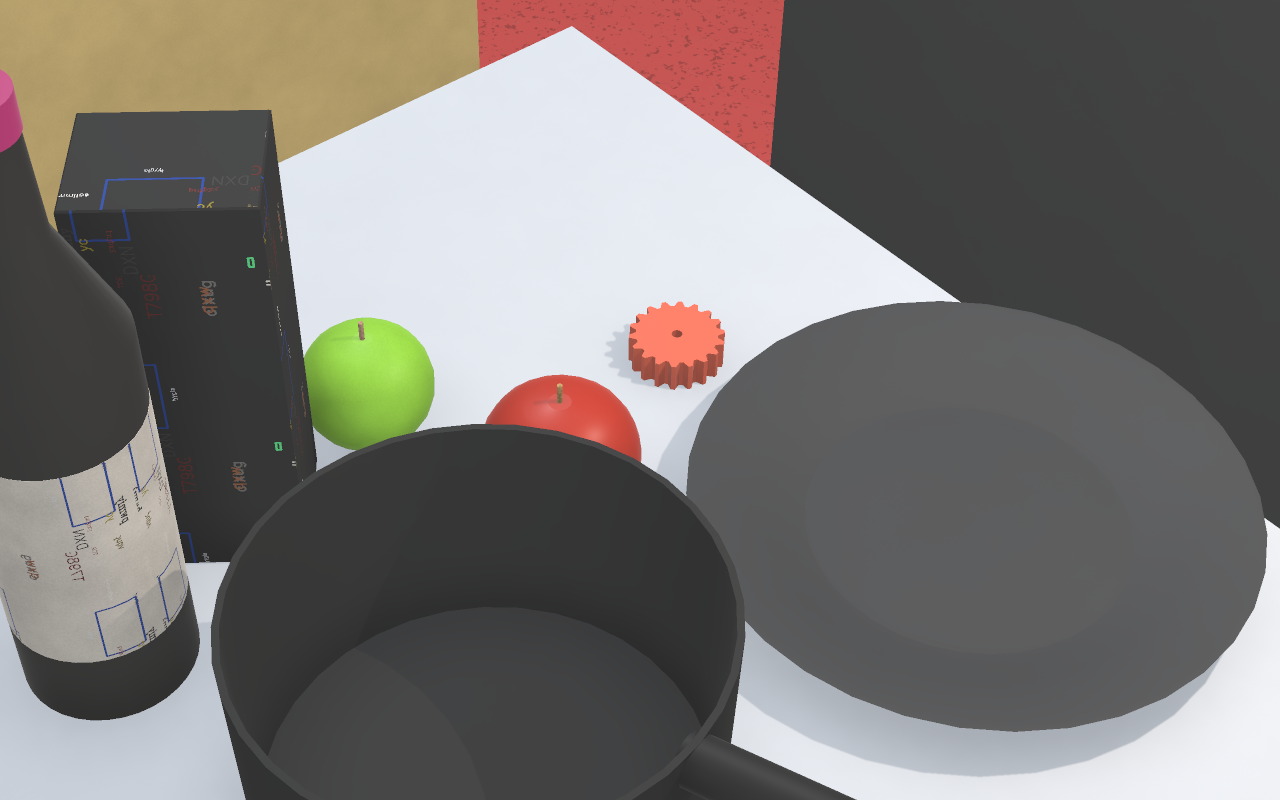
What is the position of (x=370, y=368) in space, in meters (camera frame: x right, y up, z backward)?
(-0.125, 0.015, -0.942)

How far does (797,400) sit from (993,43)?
36.2 cm

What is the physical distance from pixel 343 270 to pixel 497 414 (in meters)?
0.194

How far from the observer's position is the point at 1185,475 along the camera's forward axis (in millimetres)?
962

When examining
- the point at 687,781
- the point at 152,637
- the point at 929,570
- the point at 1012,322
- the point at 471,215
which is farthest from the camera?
the point at 471,215

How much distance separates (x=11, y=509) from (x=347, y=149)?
1.383ft

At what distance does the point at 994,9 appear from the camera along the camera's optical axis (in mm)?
1232

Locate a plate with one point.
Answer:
(980,515)

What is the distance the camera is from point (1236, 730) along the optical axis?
34.49 inches

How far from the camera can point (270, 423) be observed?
86.8cm

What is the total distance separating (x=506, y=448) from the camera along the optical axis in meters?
0.841

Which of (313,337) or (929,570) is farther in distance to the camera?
(313,337)

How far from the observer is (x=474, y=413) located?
1001mm

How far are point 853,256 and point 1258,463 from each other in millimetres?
319

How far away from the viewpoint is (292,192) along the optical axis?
1118 mm

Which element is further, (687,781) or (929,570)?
(929,570)

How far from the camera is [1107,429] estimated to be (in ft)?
3.248

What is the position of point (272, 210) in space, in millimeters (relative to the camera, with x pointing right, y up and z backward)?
(-149, 77, -825)
